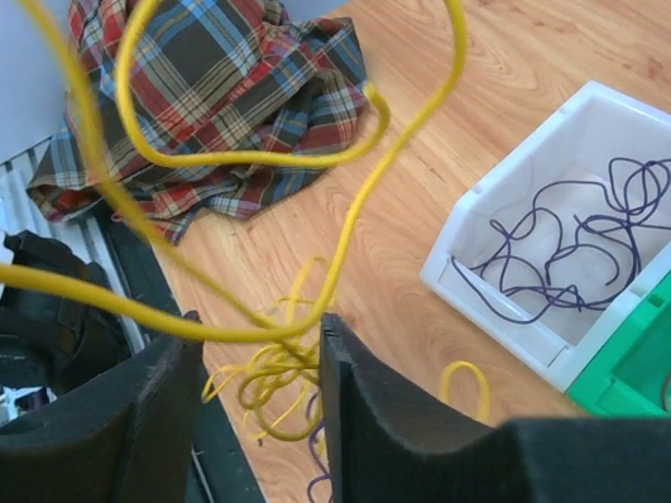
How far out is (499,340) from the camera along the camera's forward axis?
370 mm

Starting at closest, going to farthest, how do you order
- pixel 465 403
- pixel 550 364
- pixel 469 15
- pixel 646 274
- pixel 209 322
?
pixel 646 274 < pixel 550 364 < pixel 465 403 < pixel 209 322 < pixel 469 15

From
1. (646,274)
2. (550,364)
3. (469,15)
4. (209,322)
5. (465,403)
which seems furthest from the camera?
(469,15)

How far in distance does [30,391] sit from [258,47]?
0.35m

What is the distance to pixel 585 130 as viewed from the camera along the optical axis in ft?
1.34

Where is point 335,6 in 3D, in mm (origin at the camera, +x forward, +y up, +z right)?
(649, 291, -1)

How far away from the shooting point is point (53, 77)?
55.4cm

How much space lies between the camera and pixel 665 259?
32.6cm

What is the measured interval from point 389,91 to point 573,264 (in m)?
0.24

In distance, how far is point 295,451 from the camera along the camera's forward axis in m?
0.38

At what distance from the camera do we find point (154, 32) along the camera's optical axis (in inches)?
17.68

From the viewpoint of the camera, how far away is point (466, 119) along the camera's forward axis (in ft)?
1.67

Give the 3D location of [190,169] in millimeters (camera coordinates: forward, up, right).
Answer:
(477, 73, -130)

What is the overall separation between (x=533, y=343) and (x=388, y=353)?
4.04 inches

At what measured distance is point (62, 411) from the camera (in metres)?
0.08

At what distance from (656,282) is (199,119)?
1.167 feet

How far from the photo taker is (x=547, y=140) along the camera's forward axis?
0.39m

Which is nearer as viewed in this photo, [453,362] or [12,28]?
[453,362]

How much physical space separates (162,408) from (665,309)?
0.31 metres

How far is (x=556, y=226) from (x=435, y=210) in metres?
0.09

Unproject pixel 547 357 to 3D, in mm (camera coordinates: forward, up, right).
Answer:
(349, -65, 130)

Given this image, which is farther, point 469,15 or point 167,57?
point 469,15
